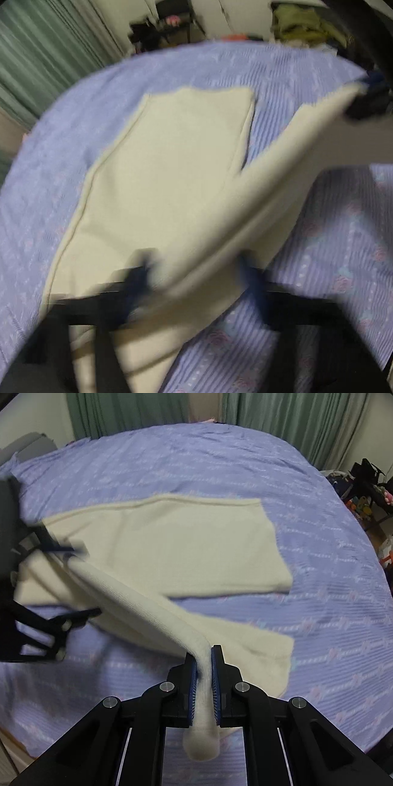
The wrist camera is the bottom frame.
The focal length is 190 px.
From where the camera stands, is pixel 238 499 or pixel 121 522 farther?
pixel 238 499

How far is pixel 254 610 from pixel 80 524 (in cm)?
38.2

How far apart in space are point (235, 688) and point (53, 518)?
523mm

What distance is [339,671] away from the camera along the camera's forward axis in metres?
0.20

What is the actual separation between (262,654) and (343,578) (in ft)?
0.81

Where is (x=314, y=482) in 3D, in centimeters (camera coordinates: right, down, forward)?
(42.4, -40.3, 50.2)

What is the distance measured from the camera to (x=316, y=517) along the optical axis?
375 mm

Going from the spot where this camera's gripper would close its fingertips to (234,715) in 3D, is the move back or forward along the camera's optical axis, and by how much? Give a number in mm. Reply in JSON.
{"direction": "back", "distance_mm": 63}

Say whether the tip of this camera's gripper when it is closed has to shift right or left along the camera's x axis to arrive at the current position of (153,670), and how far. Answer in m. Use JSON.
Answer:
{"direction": "left", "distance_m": 0.058}

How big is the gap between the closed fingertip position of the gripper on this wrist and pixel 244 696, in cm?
5.8

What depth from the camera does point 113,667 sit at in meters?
0.20

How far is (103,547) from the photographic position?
11.80 inches

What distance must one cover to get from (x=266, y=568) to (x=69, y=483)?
26.47 inches

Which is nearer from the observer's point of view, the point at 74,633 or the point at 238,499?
the point at 74,633

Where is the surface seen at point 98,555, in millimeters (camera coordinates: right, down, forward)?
(-171, -61, 290)

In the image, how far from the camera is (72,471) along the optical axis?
51.5 centimetres

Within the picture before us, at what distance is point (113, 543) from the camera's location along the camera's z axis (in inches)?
11.93

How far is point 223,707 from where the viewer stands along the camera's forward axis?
2.70 inches

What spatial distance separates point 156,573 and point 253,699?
230 millimetres

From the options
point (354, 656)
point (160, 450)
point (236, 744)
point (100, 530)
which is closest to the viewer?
point (236, 744)

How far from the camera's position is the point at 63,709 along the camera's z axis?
0.17 metres

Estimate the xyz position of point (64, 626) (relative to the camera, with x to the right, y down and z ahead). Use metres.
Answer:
(-0.141, 0.036, 0.160)

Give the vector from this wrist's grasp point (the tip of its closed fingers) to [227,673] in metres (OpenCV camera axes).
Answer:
(0.011, 0.001, -0.034)

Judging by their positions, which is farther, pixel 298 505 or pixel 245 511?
pixel 298 505

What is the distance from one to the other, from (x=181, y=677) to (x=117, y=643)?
161 mm

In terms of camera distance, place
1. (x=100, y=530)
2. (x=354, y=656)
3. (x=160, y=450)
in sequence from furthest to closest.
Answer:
1. (x=160, y=450)
2. (x=100, y=530)
3. (x=354, y=656)

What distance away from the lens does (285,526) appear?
1.106 ft
